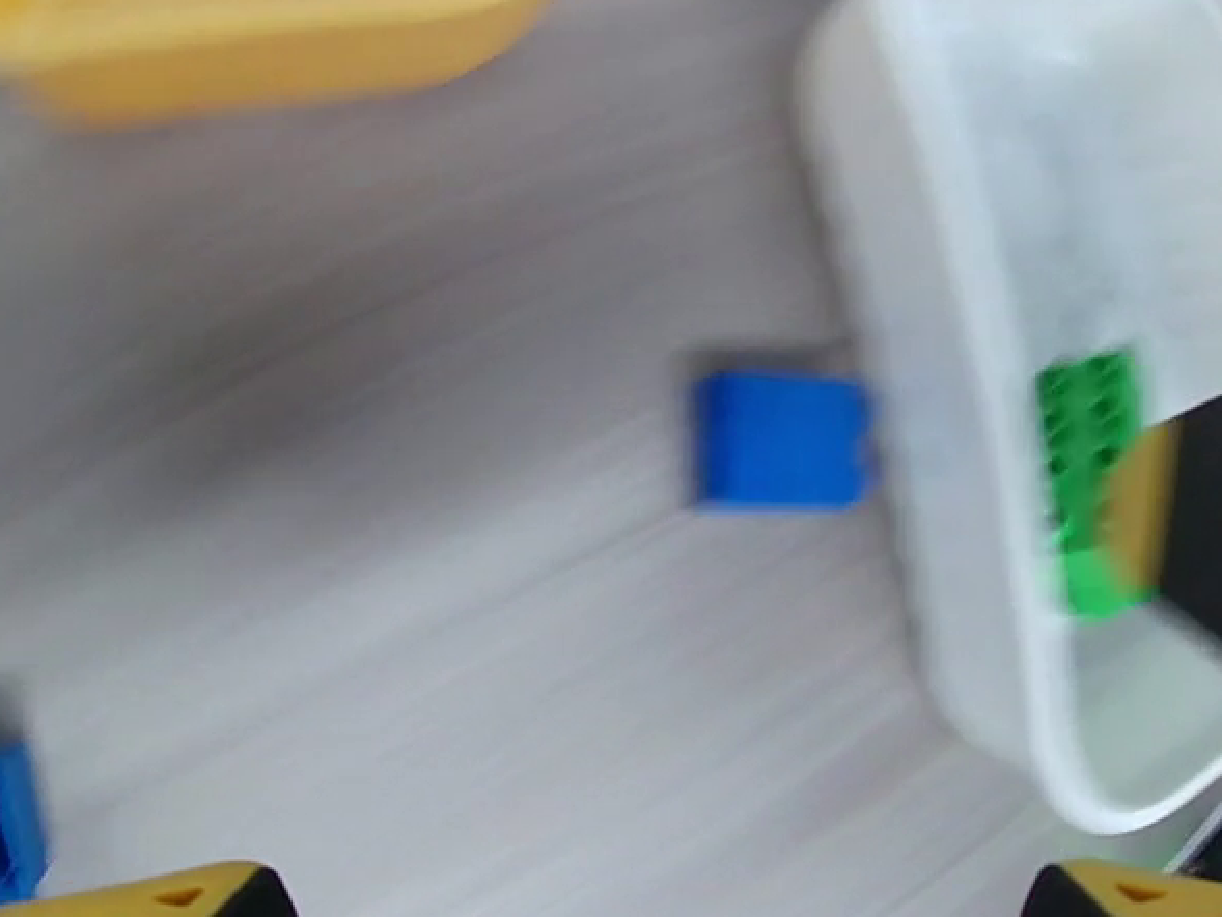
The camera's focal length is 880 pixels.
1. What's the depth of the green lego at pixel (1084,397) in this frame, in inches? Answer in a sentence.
The distance between the lens and the green lego at pixel (1084,397) is 8.4 inches.
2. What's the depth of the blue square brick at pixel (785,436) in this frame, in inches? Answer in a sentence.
The distance between the lens and the blue square brick at pixel (785,436) is 7.9 inches.
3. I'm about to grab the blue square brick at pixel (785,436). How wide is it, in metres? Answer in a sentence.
A gripper closing on the blue square brick at pixel (785,436) needs an opening of about 0.041 metres.
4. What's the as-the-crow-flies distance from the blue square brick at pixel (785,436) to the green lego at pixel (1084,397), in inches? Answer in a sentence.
The blue square brick at pixel (785,436) and the green lego at pixel (1084,397) are 3.6 inches apart.
